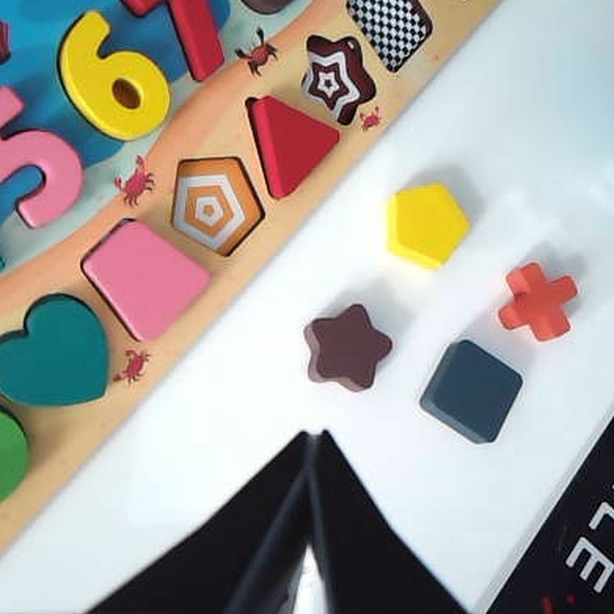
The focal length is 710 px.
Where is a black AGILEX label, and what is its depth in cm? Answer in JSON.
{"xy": [613, 503], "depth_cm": 35.1}
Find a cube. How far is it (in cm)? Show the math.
Pixel: (471, 388)
Opposite edges: (436, 368), (508, 414)
Size in the image = sqrt((508 - 436)^2 + (414 - 368)^2) = 85 px
Real size: about 3.4 cm
Depth = focal length * real size / size in the image = 710 * 3.4 / 85 = 28.4 cm
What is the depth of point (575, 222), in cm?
32.9
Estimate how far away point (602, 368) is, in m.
0.320
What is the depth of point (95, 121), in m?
0.229
